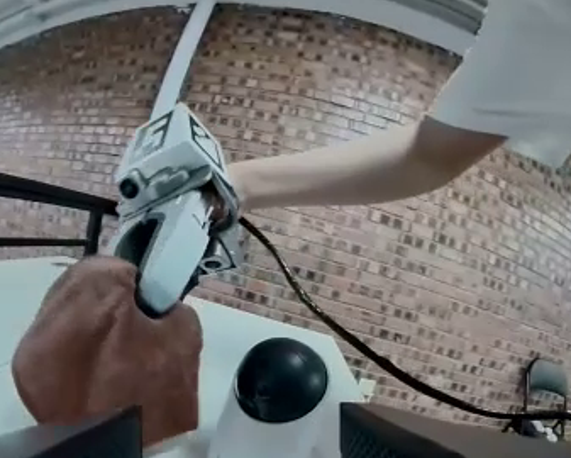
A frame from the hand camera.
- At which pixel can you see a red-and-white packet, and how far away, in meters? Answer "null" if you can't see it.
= null
